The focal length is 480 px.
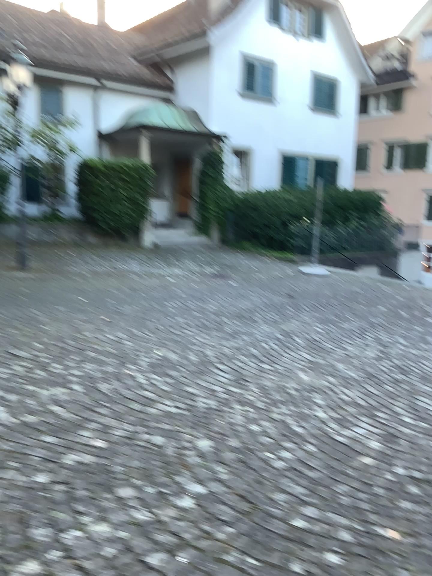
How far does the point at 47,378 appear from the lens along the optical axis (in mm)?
3564

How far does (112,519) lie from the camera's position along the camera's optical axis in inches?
79.1

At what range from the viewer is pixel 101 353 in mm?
4246

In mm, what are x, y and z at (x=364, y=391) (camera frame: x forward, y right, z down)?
(3914, 1220, 897)

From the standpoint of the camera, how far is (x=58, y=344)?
4.39 metres

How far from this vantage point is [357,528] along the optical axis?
2.11m

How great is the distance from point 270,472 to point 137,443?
75 centimetres

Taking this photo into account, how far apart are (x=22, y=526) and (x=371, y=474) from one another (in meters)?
1.75

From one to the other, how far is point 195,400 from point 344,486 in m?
1.26

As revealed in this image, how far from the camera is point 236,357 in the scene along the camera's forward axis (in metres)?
4.54

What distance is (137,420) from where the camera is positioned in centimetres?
299

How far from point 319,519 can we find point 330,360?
268cm

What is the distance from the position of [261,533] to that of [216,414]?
1.22m

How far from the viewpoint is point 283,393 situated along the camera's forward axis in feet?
12.2

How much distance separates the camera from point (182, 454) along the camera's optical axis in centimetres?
262

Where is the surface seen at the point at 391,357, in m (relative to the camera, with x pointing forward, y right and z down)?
(4.90, 1.80, 0.78)

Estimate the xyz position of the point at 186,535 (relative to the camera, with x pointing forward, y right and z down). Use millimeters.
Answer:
(1959, -116, 1038)

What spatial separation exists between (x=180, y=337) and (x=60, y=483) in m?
2.80
